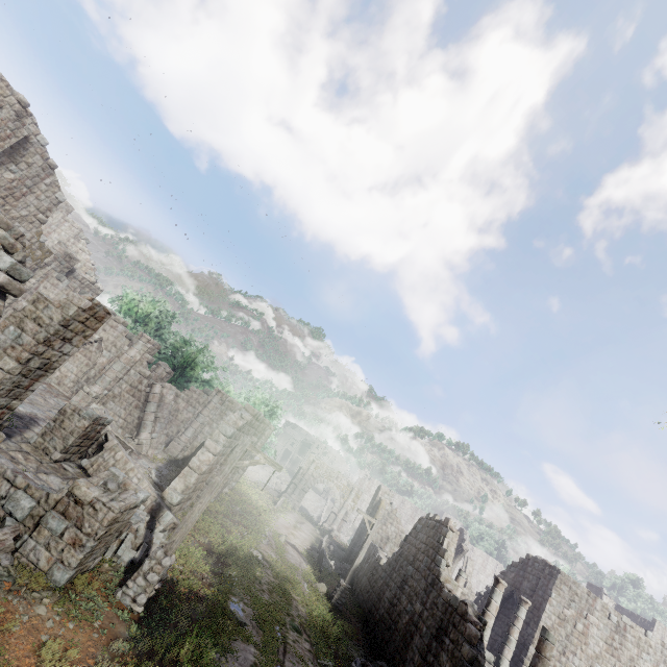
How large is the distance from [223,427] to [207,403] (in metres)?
12.7

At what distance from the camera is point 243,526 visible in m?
20.3

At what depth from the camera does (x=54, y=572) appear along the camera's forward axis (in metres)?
7.49

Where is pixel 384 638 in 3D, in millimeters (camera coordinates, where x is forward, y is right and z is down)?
(15961, 2419, 14589)

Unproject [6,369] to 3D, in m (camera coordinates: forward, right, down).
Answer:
(8.80, -8.63, 0.95)

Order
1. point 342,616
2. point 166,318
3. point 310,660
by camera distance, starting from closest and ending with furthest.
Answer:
point 310,660, point 342,616, point 166,318

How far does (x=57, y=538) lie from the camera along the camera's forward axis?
7746 millimetres

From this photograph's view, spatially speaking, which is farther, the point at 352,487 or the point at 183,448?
the point at 352,487

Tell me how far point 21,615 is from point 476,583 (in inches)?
2995

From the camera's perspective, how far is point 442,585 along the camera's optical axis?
560 inches

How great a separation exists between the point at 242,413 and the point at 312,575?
10839mm

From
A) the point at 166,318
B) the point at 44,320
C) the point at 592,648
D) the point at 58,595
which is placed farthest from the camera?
the point at 166,318

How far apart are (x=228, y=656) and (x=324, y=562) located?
14746 millimetres

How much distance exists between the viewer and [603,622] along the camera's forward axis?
818 inches

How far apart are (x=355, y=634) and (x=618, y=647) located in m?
17.4

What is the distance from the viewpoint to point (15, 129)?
60.4ft

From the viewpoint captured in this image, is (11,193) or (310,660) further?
(11,193)

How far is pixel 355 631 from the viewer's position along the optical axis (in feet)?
54.9

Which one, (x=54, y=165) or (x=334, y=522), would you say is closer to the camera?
(x=54, y=165)

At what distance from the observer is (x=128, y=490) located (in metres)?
9.15

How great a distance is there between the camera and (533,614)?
2088cm

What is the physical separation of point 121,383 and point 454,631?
75.5 feet

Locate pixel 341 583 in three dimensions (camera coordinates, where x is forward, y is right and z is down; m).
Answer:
(18.09, 0.42, 13.54)
